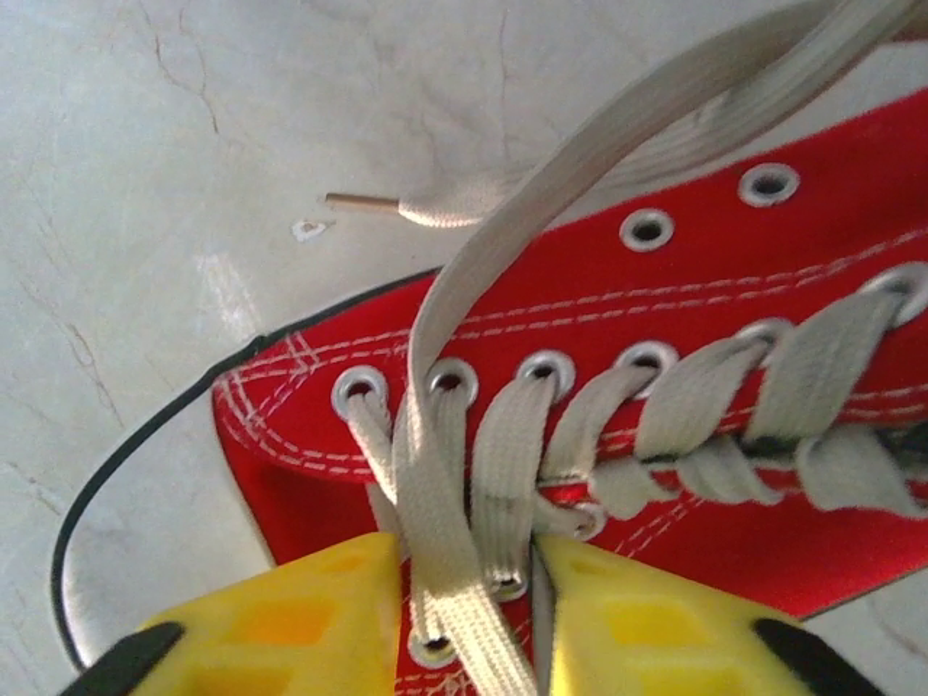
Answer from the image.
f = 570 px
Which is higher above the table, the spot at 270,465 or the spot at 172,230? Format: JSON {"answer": "spot at 270,465"}
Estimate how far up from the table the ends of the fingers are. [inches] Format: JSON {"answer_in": 1.6}
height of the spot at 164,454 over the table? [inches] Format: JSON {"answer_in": 1.7}
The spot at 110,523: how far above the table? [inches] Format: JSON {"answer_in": 1.7}
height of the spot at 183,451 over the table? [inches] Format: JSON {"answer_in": 1.7}
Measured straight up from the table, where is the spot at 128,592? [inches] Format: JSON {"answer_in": 1.8}
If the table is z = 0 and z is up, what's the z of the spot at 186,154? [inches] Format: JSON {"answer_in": 0.0}
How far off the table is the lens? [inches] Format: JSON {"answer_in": 5.2}
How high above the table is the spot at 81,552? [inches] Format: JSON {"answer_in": 1.8}
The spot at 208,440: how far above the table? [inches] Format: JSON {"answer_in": 1.7}
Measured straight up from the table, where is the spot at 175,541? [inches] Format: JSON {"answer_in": 1.7}
